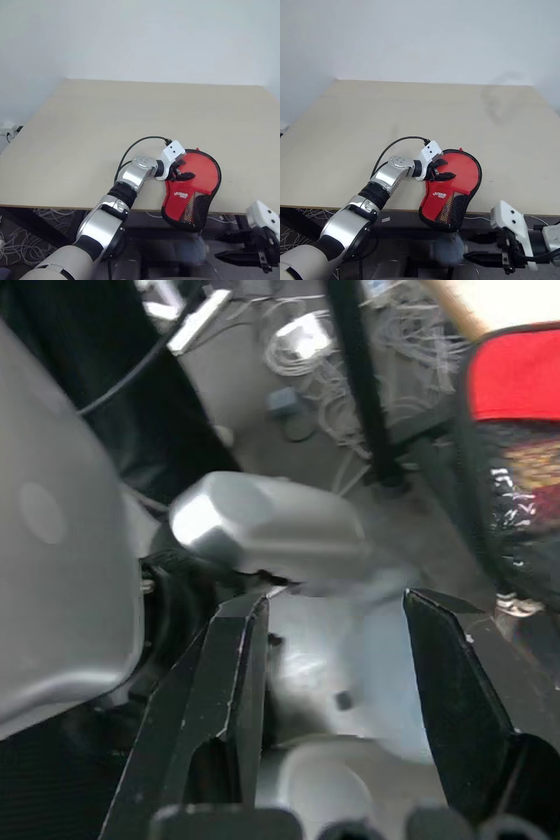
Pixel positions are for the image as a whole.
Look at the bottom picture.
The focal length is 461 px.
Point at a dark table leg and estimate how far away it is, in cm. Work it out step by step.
Location: (367, 386)
Endpoints: (350, 390), (378, 382)
Apparent size = sqrt((378 - 350)**2 + (390 - 382)**2) = 29 px
Actual size ~ 6.2 cm
Distance from the camera = focal length * actual size / apparent size = 461 * 6.2 / 29 = 98.6 cm
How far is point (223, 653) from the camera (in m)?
0.073
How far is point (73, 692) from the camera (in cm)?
15.4
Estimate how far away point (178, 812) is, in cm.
5.1
